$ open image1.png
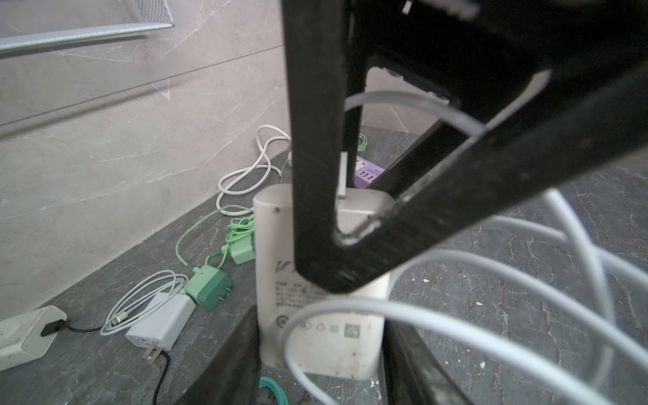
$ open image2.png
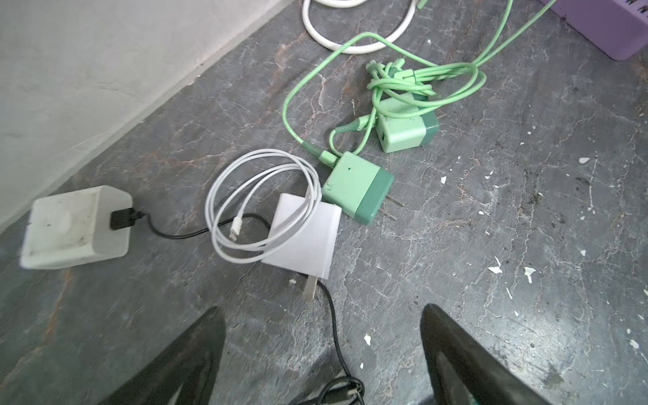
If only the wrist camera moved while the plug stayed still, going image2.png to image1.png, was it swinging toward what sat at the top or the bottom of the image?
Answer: the top
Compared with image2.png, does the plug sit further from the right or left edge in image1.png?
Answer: right
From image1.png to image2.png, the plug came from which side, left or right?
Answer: left
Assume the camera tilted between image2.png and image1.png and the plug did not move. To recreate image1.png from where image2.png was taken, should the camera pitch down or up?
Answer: up
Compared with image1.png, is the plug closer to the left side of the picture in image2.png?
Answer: no
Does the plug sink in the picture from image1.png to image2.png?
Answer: no
